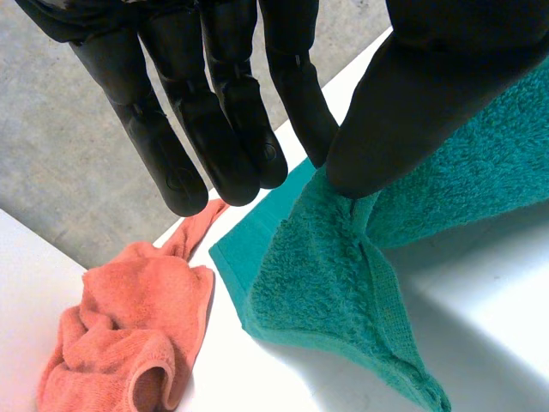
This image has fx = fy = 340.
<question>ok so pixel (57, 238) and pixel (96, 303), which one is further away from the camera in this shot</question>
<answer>pixel (57, 238)</answer>
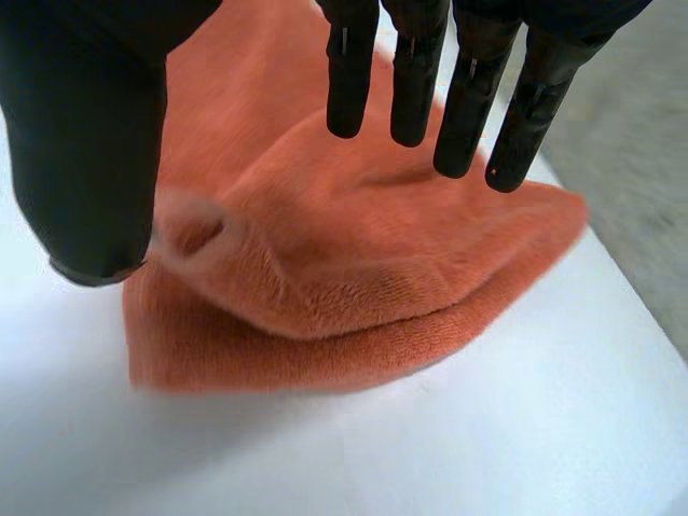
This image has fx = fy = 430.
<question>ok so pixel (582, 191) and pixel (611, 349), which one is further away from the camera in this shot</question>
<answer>pixel (582, 191)</answer>
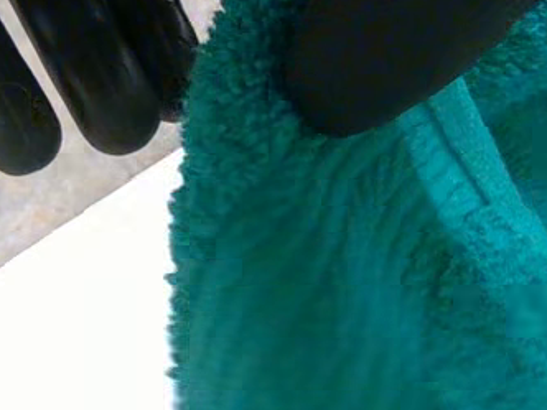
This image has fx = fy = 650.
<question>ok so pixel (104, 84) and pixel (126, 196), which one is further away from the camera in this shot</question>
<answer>pixel (126, 196)</answer>
